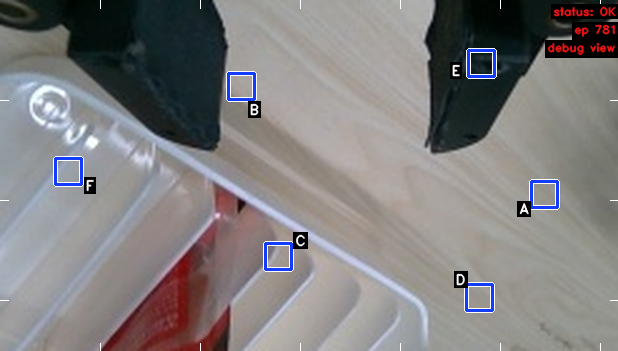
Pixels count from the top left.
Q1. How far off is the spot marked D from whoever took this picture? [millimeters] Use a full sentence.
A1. The spot marked D is at a depth of 355 mm.

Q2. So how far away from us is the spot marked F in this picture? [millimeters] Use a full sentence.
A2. The spot marked F sits 246 mm from the camera.

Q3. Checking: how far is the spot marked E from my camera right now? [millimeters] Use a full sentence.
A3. From the lens, the spot marked E is about 69 mm away.

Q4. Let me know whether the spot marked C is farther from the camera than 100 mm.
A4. Yes

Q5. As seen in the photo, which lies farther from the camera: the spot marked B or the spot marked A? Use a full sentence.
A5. Looking at the spot marked B and the spot marked A, the one further back is the spot marked A.

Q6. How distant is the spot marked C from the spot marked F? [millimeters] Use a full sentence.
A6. The distance from the spot marked F to the spot marked C is 97 mm.

